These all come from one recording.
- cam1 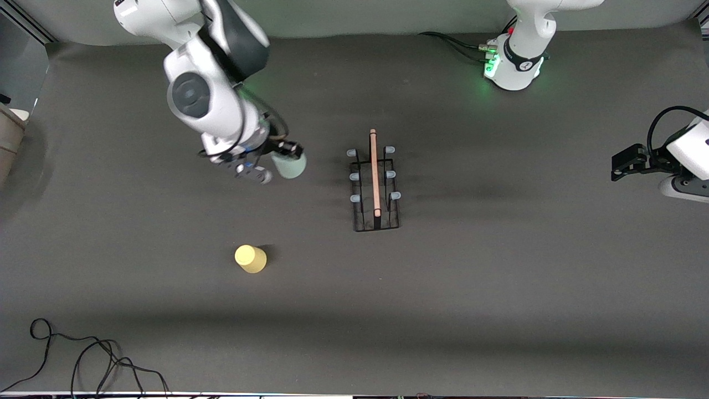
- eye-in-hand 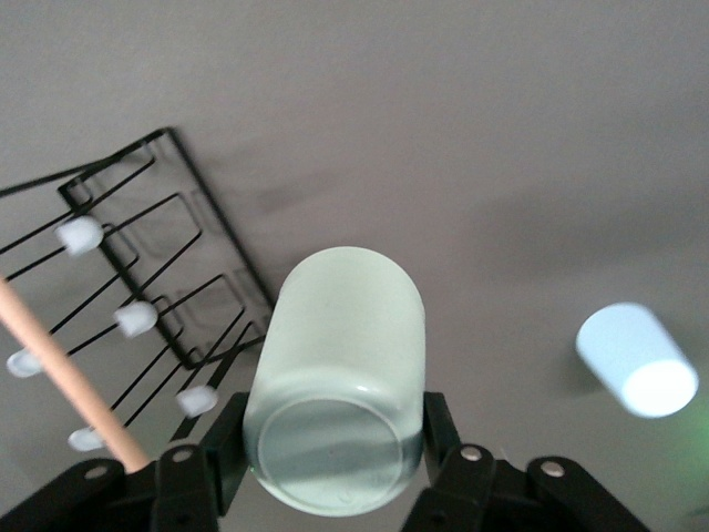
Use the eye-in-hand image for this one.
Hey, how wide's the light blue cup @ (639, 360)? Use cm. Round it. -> 7 centimeters
